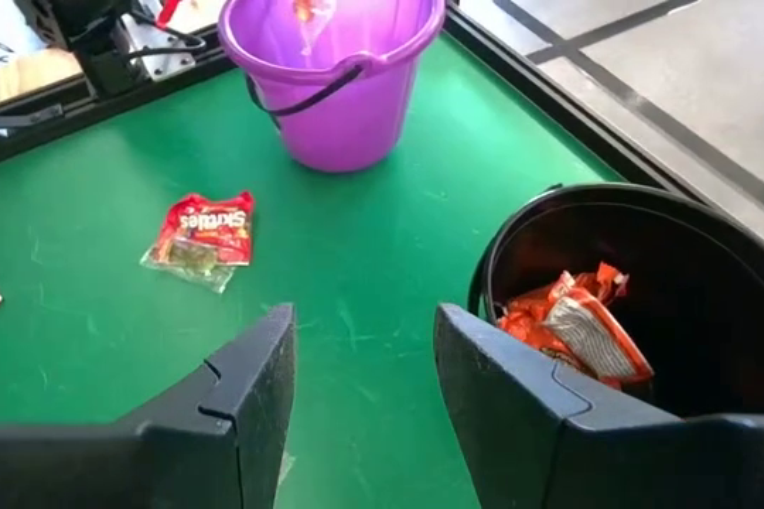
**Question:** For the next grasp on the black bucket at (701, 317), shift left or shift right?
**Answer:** In this image, the black bucket at (701, 317) sits on the gripper's right.

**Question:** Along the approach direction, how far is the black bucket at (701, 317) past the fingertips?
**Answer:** Measured along the approach axis, the fingertips are short of the black bucket at (701, 317) by 5.3 inches.

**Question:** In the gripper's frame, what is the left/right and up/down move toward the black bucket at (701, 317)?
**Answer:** Aligning the claw with the black bucket at (701, 317) in the tool frame takes 7.8 inches right and 2.8 inches down.

